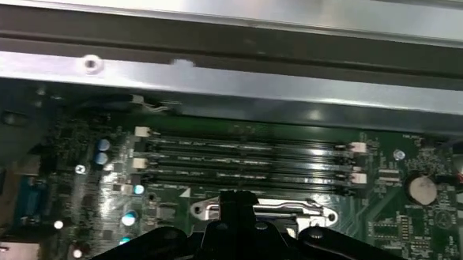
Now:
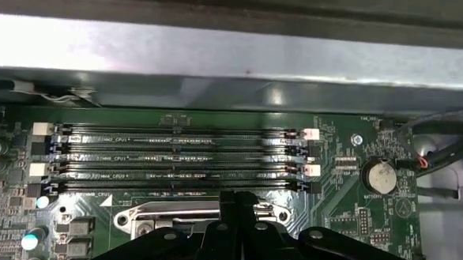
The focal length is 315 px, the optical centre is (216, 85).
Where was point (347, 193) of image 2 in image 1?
[389, 201]
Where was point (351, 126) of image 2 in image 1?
[394, 143]
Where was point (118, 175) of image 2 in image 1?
[195, 173]
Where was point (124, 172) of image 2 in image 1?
[200, 170]
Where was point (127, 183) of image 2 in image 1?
[202, 179]
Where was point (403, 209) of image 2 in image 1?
[443, 221]
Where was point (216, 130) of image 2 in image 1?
[276, 140]
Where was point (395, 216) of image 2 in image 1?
[435, 227]
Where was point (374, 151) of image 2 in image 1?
[415, 166]
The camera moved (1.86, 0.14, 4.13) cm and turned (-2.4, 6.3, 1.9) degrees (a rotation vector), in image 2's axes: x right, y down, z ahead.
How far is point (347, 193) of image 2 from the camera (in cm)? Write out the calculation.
Same point in image 1: (389, 201)
Lens distortion: small
With the camera's turn undone = (389, 201) rotated by (2.4, -6.3, -1.9) degrees = (348, 176)
Disparity in y = 176 - 193 = -17 px
Pixels from centre = 176 - 85 = 91 px
Depth = (focal length × move down - pixels from centre × move ahead) / disparity = (315 × 0.14 - 91 × 4.13) / (-17) = (44.1 - 375.83) / (-17) = -331.73 / (-17) = 19.5 cm
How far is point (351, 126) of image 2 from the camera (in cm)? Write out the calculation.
Same point in image 1: (394, 143)
Lens distortion: small
With the camera's turn undone = (394, 143) rotated by (2.4, -6.3, -1.9) degrees = (351, 122)
Disparity in y = 122 - 126 = -4 px, too small to triangulate
Depth ≈ 20.7 cm
